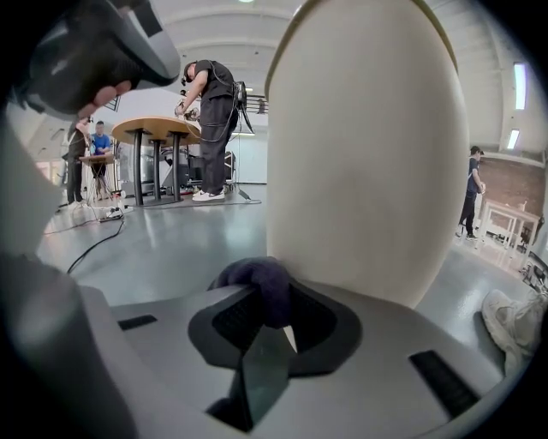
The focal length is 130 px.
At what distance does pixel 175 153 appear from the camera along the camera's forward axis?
1110 millimetres

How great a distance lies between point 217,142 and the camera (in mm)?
1048

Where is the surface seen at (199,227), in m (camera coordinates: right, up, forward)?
(-0.351, -0.060, 0.565)

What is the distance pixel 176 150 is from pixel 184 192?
2.608ft

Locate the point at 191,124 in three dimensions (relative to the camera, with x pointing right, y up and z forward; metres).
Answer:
(-0.746, 0.815, 0.913)

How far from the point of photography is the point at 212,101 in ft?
2.862

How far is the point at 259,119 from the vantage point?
4302 millimetres

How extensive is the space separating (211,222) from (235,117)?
105.1cm

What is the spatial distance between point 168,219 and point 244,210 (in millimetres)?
512

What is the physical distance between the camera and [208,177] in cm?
111.4

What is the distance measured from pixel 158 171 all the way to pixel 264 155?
4995 mm

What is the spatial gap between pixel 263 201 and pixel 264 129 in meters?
5.076

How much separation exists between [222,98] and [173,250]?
129.1 centimetres

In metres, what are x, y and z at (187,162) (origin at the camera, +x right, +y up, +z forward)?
(-1.296, 0.783, 1.647)

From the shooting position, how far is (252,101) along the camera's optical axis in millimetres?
4271

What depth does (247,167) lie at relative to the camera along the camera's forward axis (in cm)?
567.1

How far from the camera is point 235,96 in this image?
92.2cm

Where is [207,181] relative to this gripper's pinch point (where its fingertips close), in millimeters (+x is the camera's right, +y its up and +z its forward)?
(-618, 370, 1019)

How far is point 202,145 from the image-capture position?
3.377 feet
